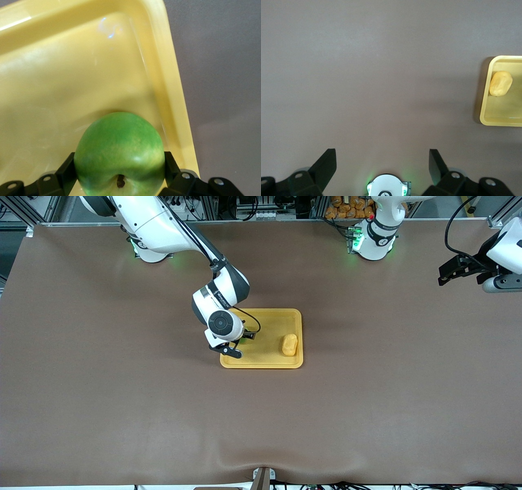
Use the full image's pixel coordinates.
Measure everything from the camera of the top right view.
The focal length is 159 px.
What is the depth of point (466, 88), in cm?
57.4
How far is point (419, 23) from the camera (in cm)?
52.9
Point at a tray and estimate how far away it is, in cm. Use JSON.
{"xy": [497, 118], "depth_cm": 60.2}
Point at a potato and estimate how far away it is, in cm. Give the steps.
Position in the image: (500, 83)
Edge pixels: (496, 96), (505, 71)
Size in pixels = sqrt((505 - 496)^2 + (96 - 71)^2) = 27 px
Actual size: about 9.0 cm
Distance from the camera = focal length * actual size / size in pixels = 159 * 9.0 / 27 = 53.0 cm
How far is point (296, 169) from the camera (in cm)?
72.0
